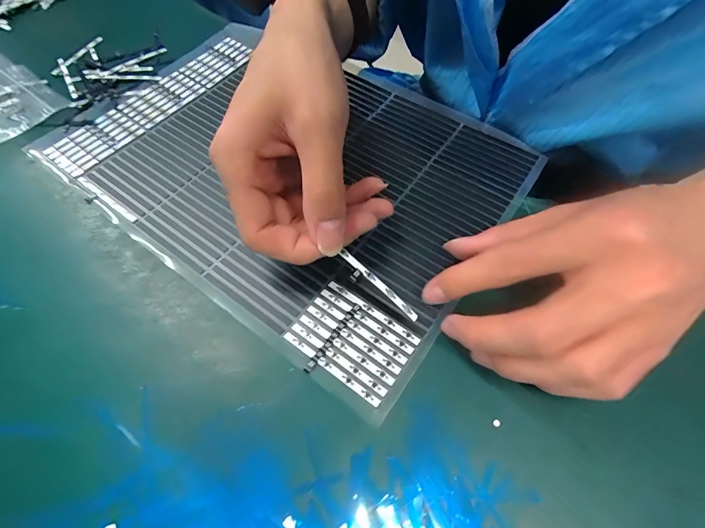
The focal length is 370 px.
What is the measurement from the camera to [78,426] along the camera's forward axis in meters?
0.174

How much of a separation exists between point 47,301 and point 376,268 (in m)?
0.192

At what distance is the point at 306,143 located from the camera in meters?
0.176

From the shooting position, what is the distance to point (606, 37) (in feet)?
0.662

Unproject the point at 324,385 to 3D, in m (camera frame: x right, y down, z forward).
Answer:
(-0.015, 0.062, 0.187)

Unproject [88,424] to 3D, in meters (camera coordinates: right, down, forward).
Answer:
(-0.128, 0.078, 0.175)

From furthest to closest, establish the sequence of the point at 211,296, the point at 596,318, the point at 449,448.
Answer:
the point at 211,296, the point at 449,448, the point at 596,318

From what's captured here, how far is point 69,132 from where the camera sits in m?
0.271

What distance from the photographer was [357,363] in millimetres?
193

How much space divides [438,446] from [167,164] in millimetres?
250

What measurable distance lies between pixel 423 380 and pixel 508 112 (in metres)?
0.213

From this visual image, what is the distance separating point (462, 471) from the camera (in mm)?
171

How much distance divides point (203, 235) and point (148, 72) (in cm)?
18.7

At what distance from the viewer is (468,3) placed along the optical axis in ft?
0.806

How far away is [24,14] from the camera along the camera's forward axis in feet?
1.169

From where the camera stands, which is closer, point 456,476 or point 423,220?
point 456,476

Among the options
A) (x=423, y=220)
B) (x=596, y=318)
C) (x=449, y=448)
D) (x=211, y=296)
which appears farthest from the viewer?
(x=423, y=220)

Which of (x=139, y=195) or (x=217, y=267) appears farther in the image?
(x=139, y=195)

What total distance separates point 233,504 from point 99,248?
0.555ft

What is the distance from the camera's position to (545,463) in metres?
0.175

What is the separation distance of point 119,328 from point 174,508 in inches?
3.87

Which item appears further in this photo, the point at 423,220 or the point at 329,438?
the point at 423,220

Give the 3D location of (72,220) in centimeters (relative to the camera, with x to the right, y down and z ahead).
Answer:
(-18.3, -2.9, 23.5)
